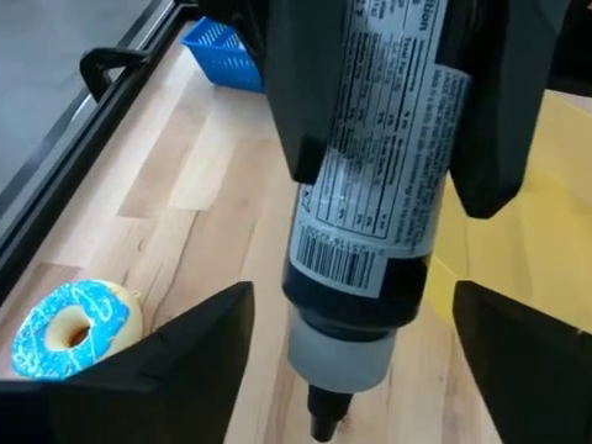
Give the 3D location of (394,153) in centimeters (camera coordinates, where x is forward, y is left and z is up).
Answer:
(7.3, -1.8, 1.3)

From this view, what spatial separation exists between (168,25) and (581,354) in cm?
57.7

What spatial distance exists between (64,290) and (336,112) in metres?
0.284

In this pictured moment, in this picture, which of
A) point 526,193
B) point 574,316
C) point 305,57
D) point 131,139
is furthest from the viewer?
point 131,139

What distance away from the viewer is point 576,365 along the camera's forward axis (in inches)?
2.39

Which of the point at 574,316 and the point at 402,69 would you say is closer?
the point at 402,69

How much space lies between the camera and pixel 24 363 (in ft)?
0.859

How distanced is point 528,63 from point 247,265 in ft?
0.890

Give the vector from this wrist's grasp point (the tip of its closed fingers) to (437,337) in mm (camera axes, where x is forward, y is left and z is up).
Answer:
(159, -80, -59)

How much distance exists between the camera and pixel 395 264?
0.078 m

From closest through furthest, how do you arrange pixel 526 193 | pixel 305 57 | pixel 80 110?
pixel 305 57, pixel 526 193, pixel 80 110

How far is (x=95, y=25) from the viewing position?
7.377 feet

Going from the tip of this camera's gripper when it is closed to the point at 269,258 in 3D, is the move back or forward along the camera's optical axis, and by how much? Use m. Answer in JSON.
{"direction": "forward", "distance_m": 0.213}

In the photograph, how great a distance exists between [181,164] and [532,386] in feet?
1.206

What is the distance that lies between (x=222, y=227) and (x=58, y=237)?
143 millimetres

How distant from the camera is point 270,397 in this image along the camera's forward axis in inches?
10.19

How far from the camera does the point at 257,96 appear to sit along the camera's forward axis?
443 millimetres

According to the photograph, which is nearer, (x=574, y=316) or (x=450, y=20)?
(x=450, y=20)

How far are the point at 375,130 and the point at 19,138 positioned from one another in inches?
82.81

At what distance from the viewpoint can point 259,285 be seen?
1.012ft

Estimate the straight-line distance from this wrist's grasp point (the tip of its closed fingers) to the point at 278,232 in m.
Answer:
0.231

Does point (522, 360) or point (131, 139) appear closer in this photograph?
point (522, 360)

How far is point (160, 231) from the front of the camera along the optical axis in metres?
0.348

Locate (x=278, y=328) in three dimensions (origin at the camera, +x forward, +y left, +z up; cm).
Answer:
(28.6, 1.2, -7.6)

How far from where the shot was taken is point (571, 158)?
12.39 inches

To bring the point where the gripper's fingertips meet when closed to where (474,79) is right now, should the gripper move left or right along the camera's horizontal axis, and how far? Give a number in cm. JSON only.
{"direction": "right", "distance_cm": 1.8}

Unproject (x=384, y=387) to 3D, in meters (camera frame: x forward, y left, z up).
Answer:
(0.253, -0.057, -0.107)
